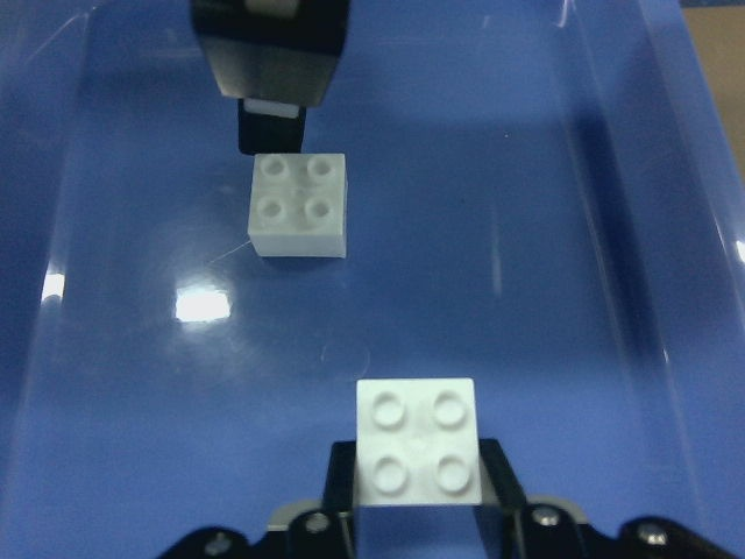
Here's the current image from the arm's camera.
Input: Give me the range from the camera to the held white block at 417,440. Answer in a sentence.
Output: The range from the camera to the held white block at 417,440 is 13.9 cm.
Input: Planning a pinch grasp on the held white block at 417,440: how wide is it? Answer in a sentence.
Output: The physical width of the held white block at 417,440 comes out to 3.1 cm.
